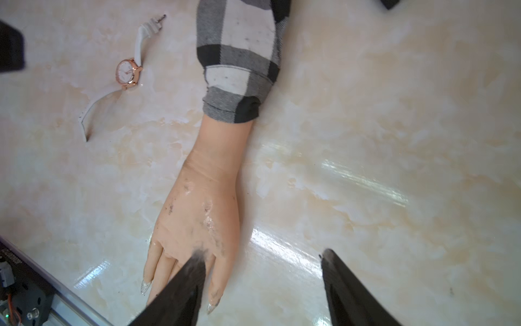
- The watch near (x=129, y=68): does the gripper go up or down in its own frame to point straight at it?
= up
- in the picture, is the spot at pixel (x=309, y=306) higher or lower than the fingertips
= Lower
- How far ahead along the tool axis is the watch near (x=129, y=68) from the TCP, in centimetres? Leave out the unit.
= 18.6
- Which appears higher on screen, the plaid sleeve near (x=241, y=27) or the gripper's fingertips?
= The plaid sleeve near (x=241, y=27)
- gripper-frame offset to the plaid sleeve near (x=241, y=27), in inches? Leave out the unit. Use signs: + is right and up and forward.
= -0.6, 4.3, 4.1
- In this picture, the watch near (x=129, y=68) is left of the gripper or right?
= left
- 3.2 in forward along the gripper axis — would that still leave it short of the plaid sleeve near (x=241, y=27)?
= Yes
